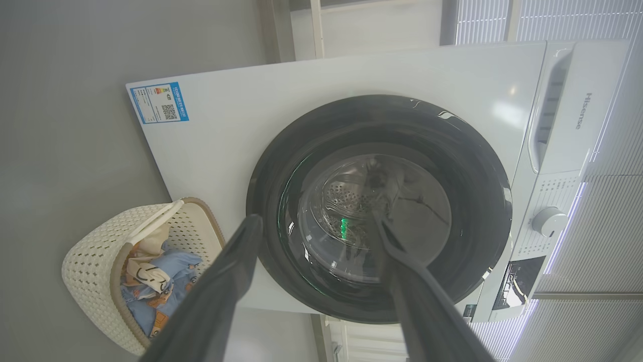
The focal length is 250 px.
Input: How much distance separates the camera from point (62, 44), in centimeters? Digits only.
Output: 35.5
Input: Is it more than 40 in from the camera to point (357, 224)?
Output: no
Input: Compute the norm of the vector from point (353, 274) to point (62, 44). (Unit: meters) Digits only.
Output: 0.668
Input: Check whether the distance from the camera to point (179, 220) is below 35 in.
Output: yes
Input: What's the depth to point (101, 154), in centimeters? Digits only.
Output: 42.3
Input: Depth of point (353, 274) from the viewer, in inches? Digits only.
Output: 22.4
